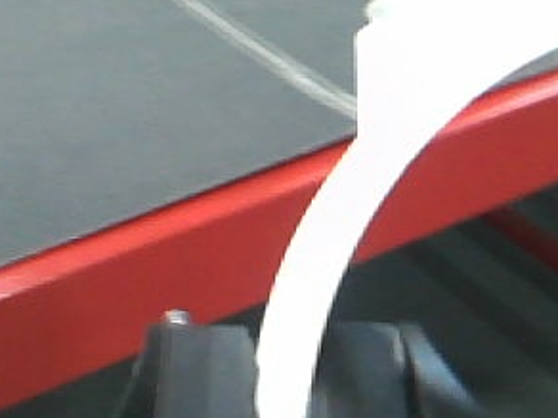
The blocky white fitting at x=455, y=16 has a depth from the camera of fourteen centimetres.
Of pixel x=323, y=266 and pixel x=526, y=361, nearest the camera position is pixel x=323, y=266.
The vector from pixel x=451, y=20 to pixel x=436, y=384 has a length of six centimetres.
